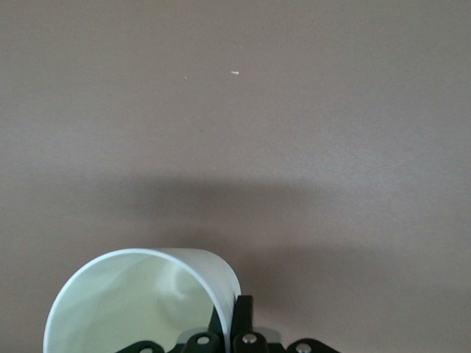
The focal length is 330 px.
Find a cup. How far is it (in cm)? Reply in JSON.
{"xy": [130, 296], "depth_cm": 17.6}
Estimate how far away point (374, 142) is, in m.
0.24
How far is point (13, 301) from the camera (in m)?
0.28
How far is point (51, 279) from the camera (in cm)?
27.2
